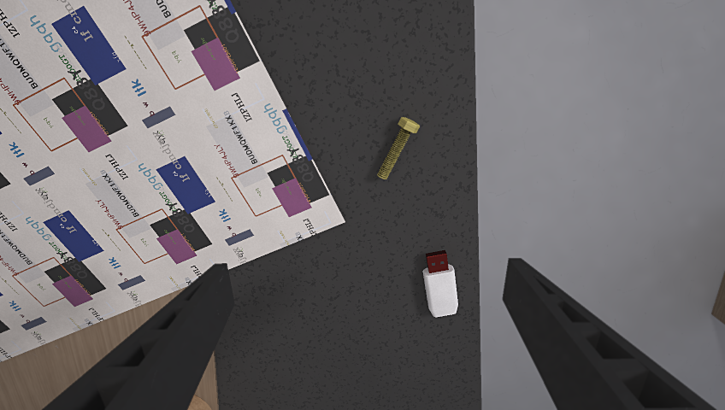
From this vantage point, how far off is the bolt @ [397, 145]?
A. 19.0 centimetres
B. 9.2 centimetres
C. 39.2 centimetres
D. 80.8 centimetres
A. 19.0 centimetres
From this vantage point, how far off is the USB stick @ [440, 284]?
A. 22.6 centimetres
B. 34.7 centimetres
A. 22.6 centimetres
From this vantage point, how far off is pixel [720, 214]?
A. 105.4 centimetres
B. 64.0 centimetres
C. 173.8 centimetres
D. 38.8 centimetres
A. 105.4 centimetres
